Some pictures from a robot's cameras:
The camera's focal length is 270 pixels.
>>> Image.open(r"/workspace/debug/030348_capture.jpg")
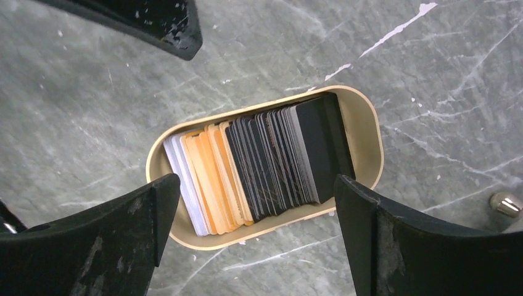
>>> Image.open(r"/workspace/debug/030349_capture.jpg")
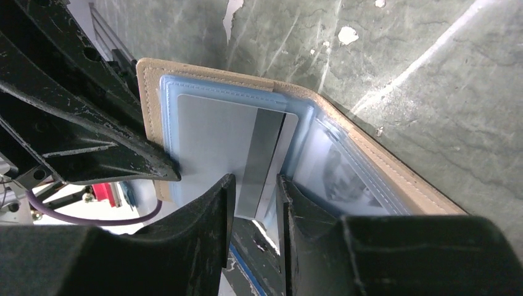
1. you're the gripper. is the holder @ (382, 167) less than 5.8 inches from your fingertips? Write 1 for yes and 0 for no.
1
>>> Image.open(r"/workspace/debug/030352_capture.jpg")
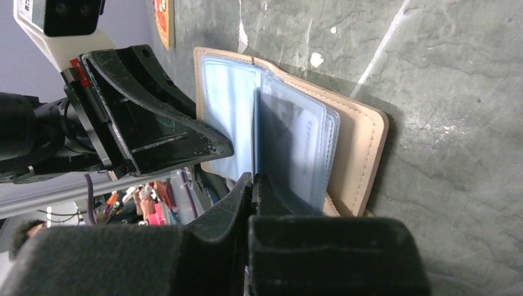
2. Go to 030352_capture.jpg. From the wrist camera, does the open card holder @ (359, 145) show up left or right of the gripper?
Right.
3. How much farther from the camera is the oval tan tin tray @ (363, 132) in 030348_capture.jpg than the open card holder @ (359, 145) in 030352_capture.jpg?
5.7 inches.
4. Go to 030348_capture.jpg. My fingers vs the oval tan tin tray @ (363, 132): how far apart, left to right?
Right: 3.7 inches.
